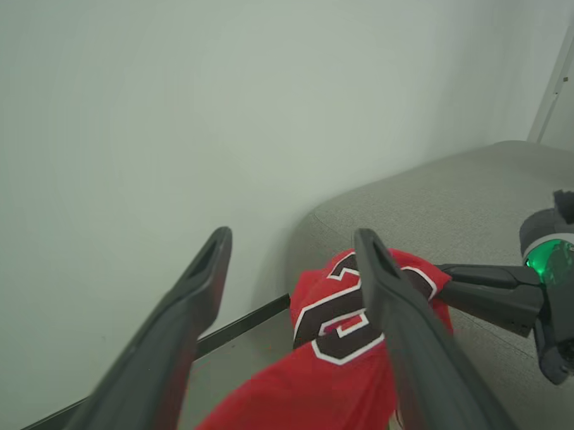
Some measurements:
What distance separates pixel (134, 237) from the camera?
496 millimetres from the camera.
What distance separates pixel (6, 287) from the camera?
405 millimetres from the camera.
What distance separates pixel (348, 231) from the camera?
571 millimetres from the camera.
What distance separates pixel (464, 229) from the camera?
554 millimetres from the camera.
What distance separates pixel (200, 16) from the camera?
422 millimetres from the camera.
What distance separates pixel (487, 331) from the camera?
387 millimetres from the camera.
